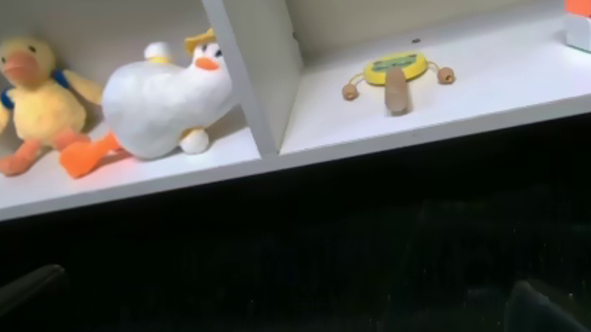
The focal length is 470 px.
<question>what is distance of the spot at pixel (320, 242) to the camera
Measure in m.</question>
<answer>About 0.368 m</answer>
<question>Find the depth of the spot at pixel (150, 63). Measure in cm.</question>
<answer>About 35.7 cm</answer>
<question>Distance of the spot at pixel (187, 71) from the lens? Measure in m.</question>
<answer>About 0.344 m</answer>
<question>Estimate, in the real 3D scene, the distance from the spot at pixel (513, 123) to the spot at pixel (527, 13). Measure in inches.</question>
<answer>About 7.0 in</answer>
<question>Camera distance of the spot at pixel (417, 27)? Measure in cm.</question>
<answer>About 46.0 cm</answer>
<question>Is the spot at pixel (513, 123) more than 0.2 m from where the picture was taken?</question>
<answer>Yes</answer>
